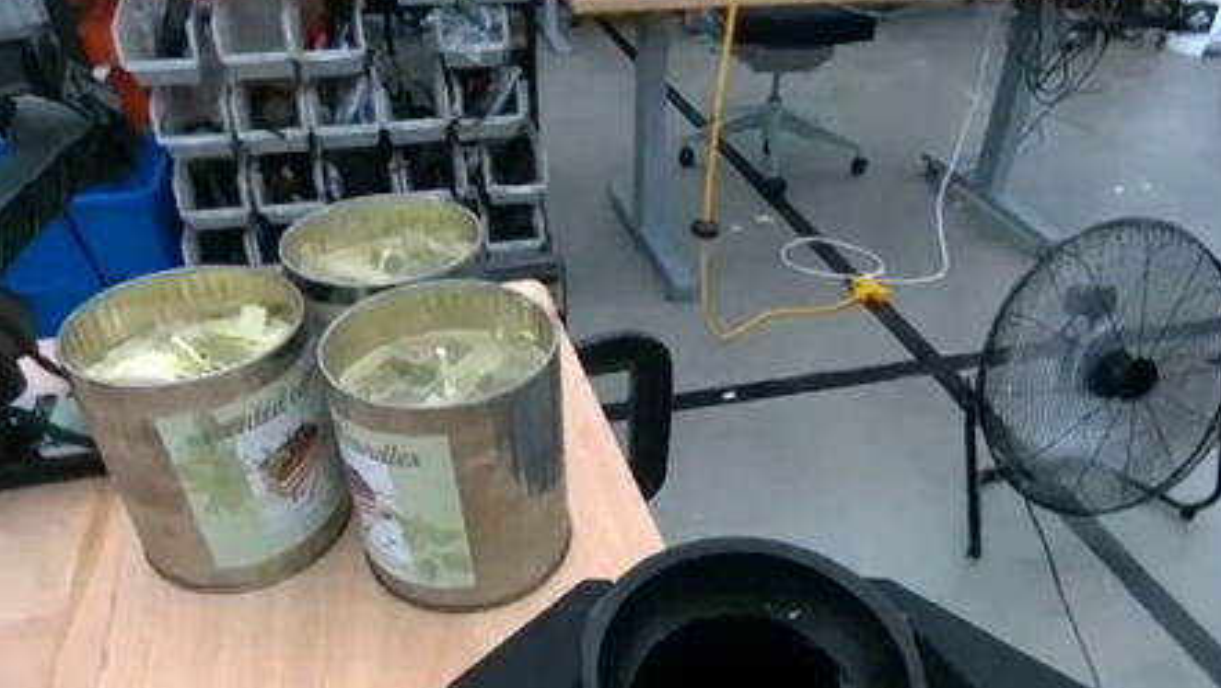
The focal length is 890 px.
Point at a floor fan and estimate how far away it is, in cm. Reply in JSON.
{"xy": [1100, 399], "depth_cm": 167.1}
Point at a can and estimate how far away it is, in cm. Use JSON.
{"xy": [216, 446], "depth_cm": 27.9}
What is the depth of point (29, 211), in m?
0.575
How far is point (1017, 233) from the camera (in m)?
2.854
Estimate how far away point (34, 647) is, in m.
0.476
